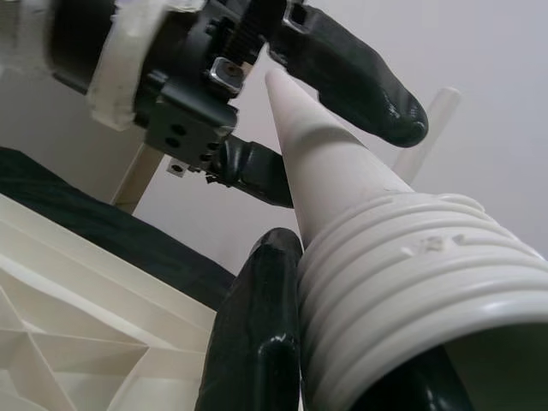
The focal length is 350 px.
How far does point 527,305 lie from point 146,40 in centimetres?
12.4

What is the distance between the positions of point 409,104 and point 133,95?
96 millimetres

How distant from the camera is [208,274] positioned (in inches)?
23.66

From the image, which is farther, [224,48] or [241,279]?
[224,48]

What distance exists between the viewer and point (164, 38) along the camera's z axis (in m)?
0.115

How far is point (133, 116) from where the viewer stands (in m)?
0.130

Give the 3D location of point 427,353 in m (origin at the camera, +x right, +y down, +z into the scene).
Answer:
(0.028, 0.027, 0.062)

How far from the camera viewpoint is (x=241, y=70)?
0.392 feet

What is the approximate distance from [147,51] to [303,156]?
6.3 cm

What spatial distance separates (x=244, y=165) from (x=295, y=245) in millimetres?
87

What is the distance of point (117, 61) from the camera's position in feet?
0.378

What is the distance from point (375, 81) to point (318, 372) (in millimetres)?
82

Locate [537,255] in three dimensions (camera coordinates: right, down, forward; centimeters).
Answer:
(5.6, 1.2, 7.2)

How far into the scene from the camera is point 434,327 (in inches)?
2.28

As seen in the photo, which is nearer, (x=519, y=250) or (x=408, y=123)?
(x=519, y=250)

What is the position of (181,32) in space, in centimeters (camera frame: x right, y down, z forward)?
(-3.1, -5.6, 11.5)

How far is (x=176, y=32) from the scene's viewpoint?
0.115m

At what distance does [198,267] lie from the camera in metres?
0.602

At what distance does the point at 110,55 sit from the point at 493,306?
0.126m

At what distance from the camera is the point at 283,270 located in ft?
0.228

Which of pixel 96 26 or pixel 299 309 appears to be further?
pixel 96 26
